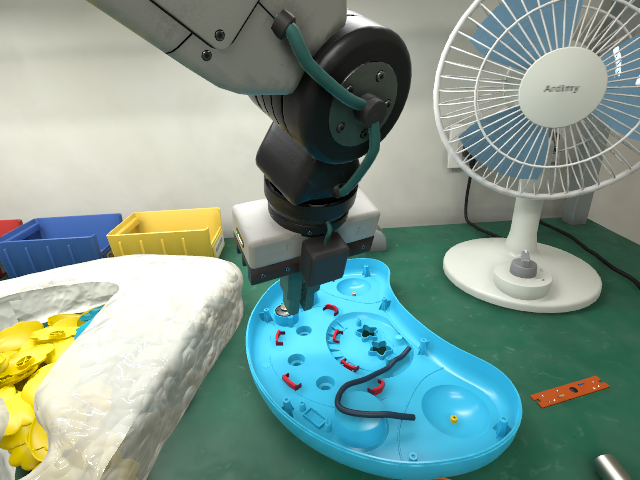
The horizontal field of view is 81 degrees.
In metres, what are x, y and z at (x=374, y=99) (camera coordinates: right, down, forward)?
(0.028, -0.073, 0.194)

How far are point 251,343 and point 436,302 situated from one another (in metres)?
0.255

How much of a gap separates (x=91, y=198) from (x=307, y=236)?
2.100 ft

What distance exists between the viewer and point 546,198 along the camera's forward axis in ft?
1.558

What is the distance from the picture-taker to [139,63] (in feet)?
2.116

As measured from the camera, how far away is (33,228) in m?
0.669

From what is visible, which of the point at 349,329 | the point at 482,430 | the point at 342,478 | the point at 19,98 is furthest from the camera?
the point at 19,98

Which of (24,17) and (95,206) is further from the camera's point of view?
(95,206)

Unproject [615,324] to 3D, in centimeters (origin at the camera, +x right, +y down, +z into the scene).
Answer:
(35.5, 10.2, 45.0)

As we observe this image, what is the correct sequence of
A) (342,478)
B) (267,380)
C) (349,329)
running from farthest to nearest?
(349,329)
(267,380)
(342,478)

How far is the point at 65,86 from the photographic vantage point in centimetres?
65.4

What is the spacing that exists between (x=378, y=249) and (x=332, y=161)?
0.450m

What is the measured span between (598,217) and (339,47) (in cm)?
86.0

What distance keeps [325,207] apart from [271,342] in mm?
229

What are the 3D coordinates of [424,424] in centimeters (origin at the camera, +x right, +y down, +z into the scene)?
(8.9, 15.7, 31.9)

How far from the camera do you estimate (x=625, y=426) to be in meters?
0.326

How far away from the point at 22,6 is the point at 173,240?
0.450m

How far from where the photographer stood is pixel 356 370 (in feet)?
1.271

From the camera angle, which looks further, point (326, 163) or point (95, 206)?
point (95, 206)

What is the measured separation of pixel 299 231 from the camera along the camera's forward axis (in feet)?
0.893

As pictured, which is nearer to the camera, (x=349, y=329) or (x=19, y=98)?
(x=349, y=329)

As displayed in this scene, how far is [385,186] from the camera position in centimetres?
75.3

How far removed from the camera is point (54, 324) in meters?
0.465
